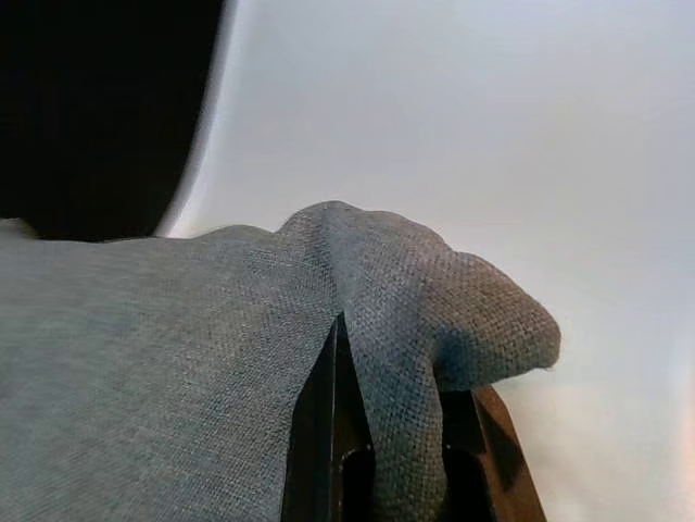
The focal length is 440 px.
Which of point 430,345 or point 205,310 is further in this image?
point 205,310

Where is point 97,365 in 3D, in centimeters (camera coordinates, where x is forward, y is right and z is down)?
(12.8, -7.3, 3.2)

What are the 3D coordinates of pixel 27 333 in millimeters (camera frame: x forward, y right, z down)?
(146, -107, 26)

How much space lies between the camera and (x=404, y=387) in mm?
67

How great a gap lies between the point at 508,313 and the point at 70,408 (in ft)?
0.391

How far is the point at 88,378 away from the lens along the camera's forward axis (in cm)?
12.6

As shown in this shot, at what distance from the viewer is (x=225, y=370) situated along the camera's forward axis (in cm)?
11.1

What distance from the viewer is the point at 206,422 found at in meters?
0.104

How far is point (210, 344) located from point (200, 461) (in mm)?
31

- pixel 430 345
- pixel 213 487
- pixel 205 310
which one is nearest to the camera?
pixel 430 345

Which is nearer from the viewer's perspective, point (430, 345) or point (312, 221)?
point (430, 345)

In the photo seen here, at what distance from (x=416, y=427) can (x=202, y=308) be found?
3.33 inches

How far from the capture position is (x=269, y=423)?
3.87 inches

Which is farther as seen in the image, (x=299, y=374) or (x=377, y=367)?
(x=299, y=374)

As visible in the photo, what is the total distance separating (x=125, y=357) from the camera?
0.126m

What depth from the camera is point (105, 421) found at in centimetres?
11.5

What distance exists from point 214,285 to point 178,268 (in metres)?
0.018

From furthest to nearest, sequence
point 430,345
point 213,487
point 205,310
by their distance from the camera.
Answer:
point 205,310, point 213,487, point 430,345

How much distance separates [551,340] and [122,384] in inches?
4.28

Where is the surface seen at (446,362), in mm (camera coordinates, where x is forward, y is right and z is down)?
(72, 16, 17)

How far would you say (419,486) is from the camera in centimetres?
6.3

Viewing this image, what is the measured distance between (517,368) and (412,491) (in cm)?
2.5

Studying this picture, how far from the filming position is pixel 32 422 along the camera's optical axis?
0.119 m
